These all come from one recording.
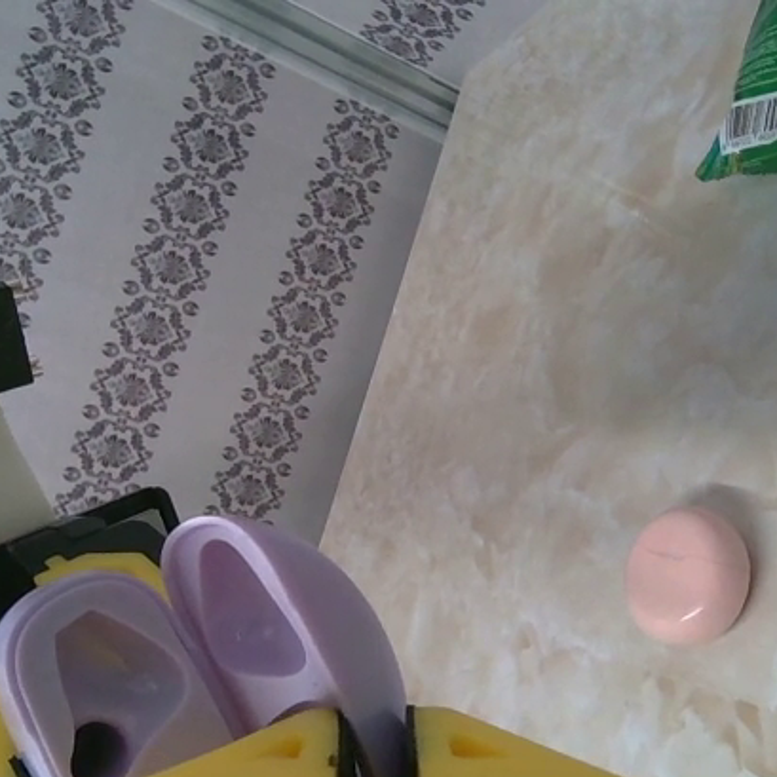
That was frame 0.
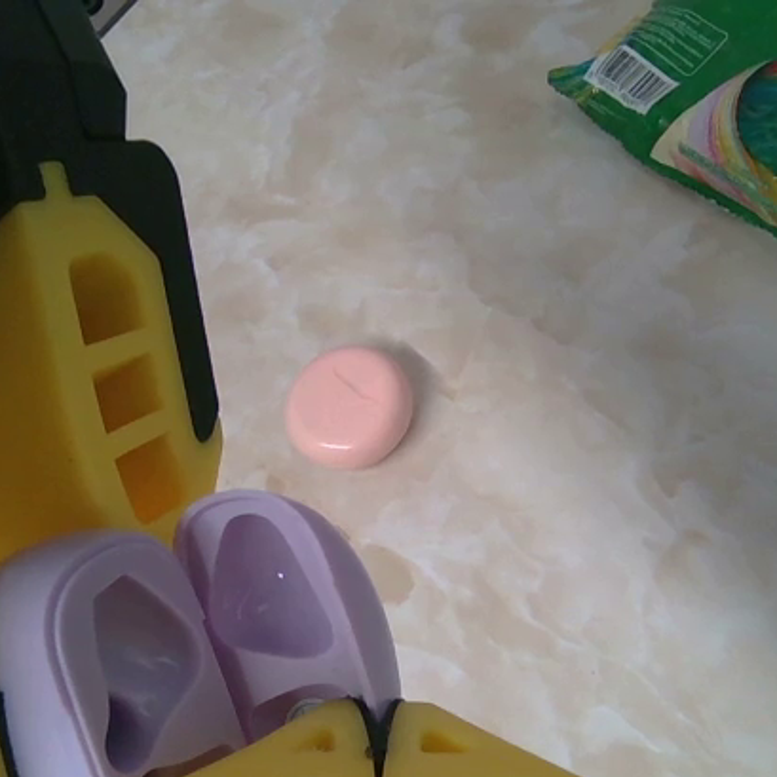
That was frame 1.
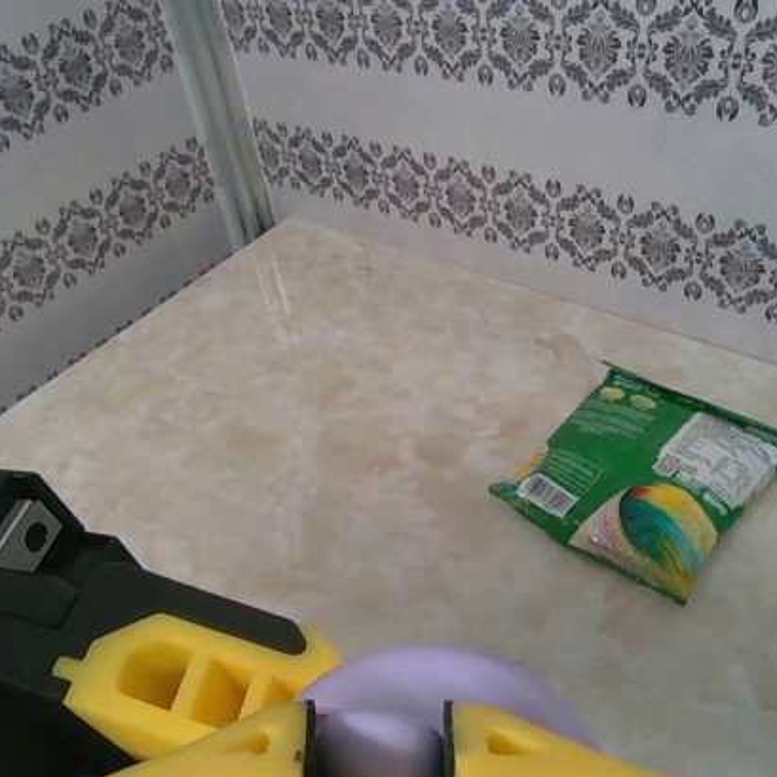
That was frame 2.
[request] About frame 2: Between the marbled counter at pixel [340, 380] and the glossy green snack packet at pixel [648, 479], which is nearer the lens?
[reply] the glossy green snack packet
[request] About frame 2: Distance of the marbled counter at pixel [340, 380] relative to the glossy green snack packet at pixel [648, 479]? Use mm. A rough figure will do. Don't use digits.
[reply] two hundred sixty millimetres
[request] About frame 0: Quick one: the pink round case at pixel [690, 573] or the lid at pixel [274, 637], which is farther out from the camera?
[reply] the pink round case
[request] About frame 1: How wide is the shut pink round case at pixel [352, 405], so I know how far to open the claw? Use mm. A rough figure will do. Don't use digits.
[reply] forty-eight millimetres
